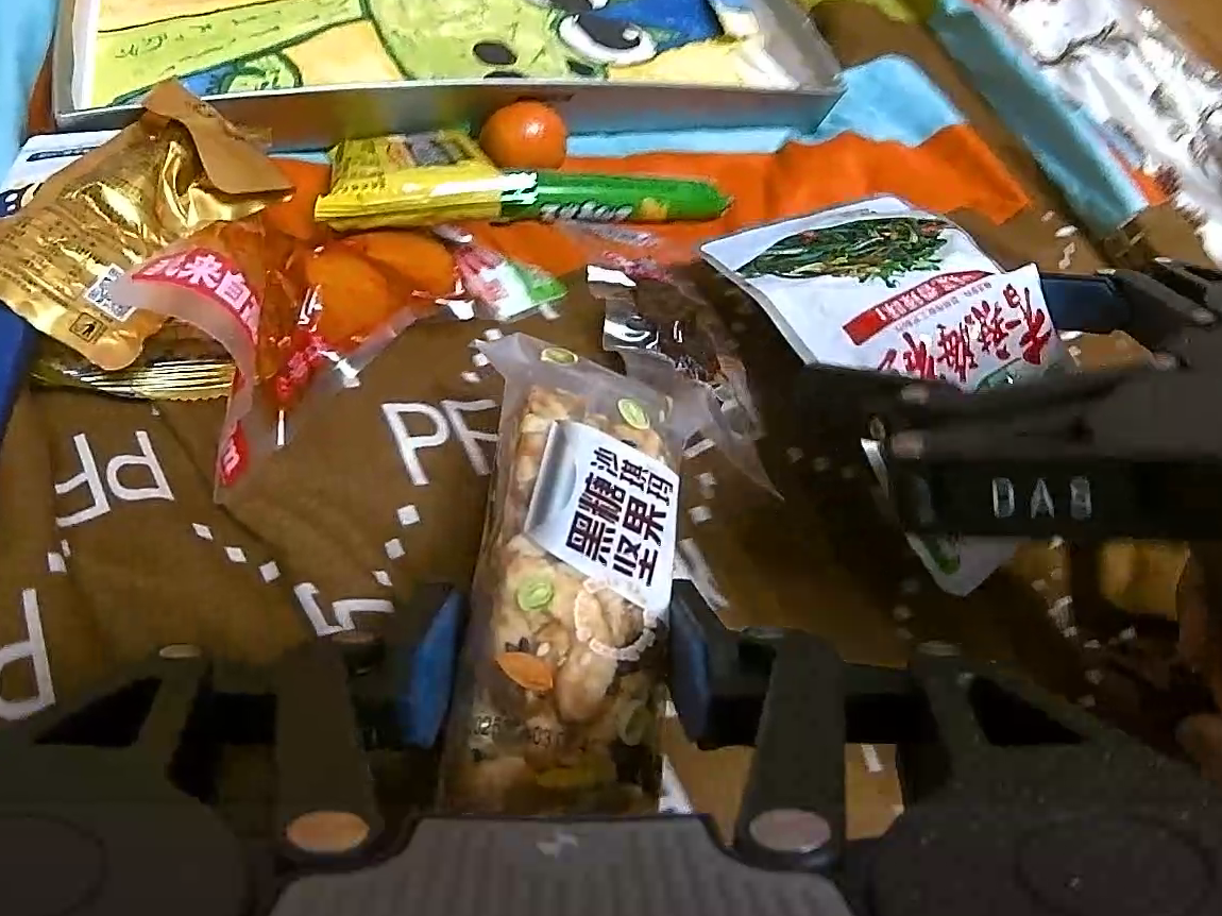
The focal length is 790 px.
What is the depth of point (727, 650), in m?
0.109
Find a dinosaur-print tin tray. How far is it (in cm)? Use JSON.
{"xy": [450, 108], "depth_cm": 28.0}
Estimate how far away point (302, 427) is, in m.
0.192
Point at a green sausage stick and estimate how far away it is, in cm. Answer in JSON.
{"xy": [620, 199], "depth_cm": 29.4}
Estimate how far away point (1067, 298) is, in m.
0.218
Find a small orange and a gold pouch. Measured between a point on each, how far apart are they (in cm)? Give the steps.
Small orange: pixel (521, 132), depth ~ 28.1 cm
Gold pouch: pixel (100, 246), depth ~ 17.9 cm
Difference across the image ~ 12.3 cm
Depth difference = 28.1 - 17.9 = 10.2 cm
Total distance = sqrt(difference across the image**2 + depth difference**2) = sqrt(12.3**2 + 10.2**2) = 16.0 cm
